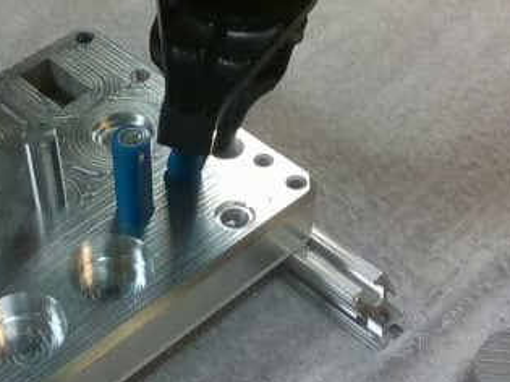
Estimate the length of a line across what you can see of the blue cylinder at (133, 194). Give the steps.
Actual size ≈ 5.3 cm
Edge pixels: (130, 126), (135, 235)
Size in the image = √((135 − 130)² + (235 − 126)²) = 109 px
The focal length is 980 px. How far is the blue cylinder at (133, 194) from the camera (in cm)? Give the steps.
Depth = focal length × actual size ÷ size in the image = 980 × 5.3 ÷ 109 = 47.7 cm
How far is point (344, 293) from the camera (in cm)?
48.2
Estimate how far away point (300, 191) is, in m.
0.48
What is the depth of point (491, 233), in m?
0.53
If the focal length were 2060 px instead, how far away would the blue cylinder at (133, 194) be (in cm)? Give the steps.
Depth = focal length × actual size ÷ size in the image = 2060 × 5.3 ÷ 109 = 100.2 cm
